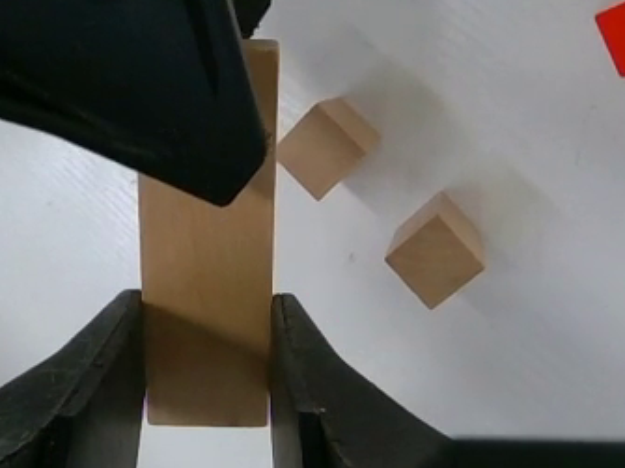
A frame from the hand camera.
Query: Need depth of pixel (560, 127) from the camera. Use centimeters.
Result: Looking through the camera, pixel (560, 127) is about 28.3 cm away.
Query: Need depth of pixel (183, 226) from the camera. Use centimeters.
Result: Looking through the camera, pixel (183, 226) is about 12.9 cm away.
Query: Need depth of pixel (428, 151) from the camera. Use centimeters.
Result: Looking through the camera, pixel (428, 151) is about 29.5 cm away.
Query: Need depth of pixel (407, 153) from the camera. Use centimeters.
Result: Looking through the camera, pixel (407, 153) is about 29.6 cm away.
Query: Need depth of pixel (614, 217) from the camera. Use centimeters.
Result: Looking through the camera, pixel (614, 217) is about 28.7 cm away.
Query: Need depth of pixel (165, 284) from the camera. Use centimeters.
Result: Looking through the camera, pixel (165, 284) is about 13.2 cm away.
